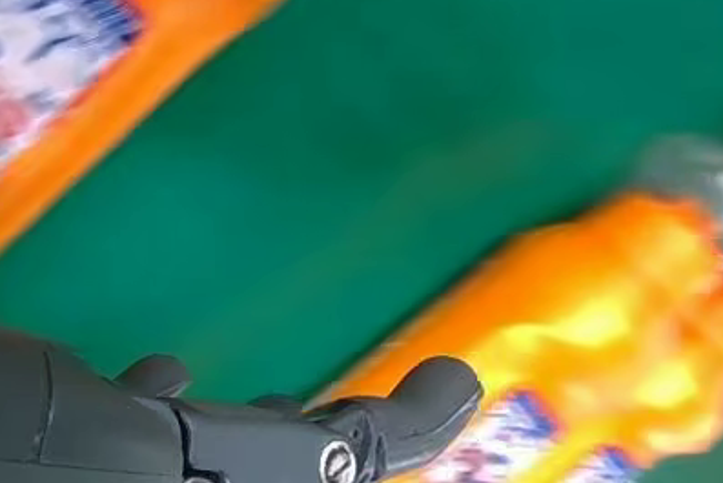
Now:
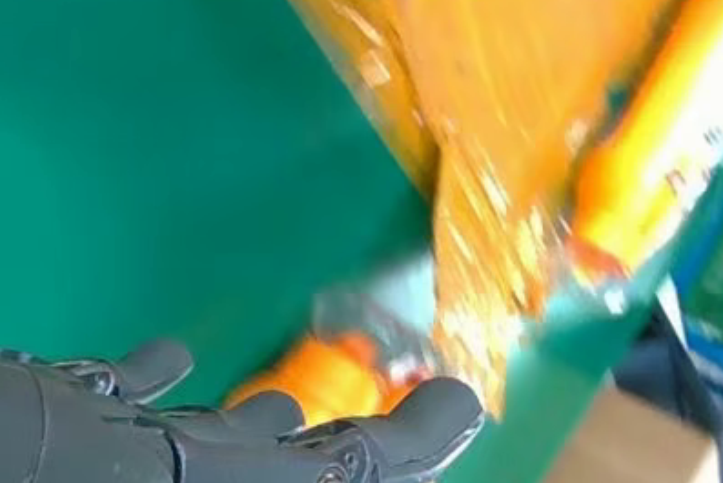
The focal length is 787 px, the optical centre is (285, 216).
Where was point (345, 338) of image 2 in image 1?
[685, 205]
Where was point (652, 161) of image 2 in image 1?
out of view
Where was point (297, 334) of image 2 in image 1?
[616, 189]
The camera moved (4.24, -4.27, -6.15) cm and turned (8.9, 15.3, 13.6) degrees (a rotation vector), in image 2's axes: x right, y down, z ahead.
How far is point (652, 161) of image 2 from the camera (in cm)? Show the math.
Same point in image 1: out of view, so can't triangulate
Depth by eye ≈ 51.8 cm
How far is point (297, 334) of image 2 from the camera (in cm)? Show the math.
Same point in image 1: (616, 189)
Lens distortion: small
Corrected for the turn = (616, 189) rotated by (-8.9, -15.3, -13.6) degrees = (390, 261)
Parallax in x = 390 - 297 = 93 px
Pixels from centre = 390 - 285 = 105 px
Depth = (focal length * move right - pixels from centre * move ahead) / parallax = (787 * 4.24 - 105 * (-6.15)) / 93 = (3336.88 - (-645.75)) / 93 = 3982.63 / 93 = 42.8 cm
